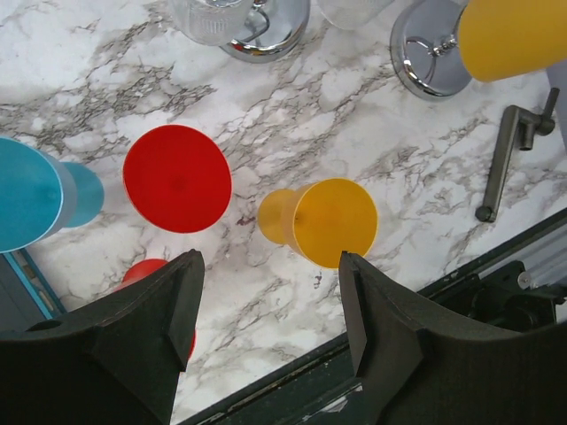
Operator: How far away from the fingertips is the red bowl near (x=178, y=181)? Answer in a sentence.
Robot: Distance is 16.0cm.
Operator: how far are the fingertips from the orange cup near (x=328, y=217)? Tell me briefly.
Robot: 19.2cm from the fingertips.
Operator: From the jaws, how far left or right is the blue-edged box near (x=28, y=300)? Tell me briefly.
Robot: Roughly 25.6cm left.
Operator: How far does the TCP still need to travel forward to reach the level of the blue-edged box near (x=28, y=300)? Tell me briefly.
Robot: 7.9cm.
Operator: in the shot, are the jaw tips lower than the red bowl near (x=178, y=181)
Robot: Yes.
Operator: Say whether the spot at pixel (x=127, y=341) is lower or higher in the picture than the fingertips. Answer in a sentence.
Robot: The spot at pixel (x=127, y=341) is lower in the picture.
